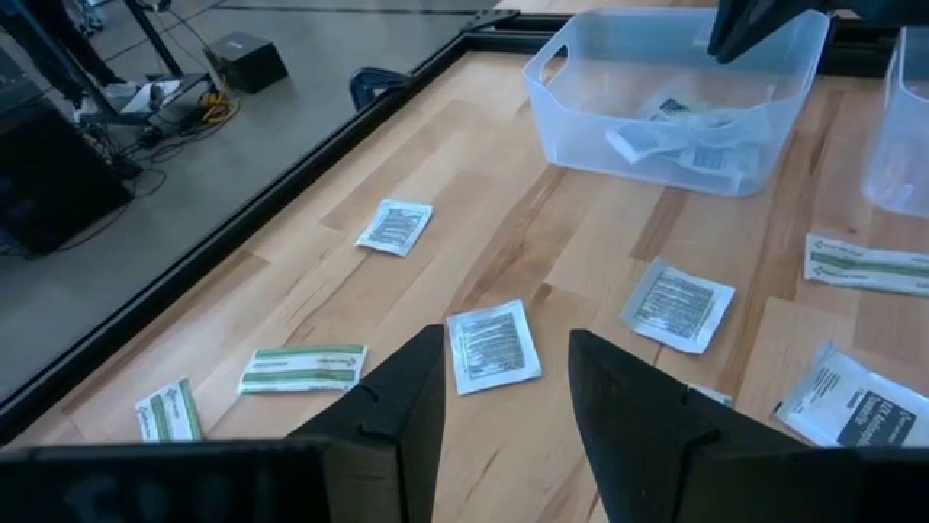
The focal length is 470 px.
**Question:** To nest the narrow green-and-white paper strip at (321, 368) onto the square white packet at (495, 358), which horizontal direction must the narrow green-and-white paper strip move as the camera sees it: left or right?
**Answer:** right

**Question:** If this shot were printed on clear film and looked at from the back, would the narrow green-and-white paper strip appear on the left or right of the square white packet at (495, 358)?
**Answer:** right

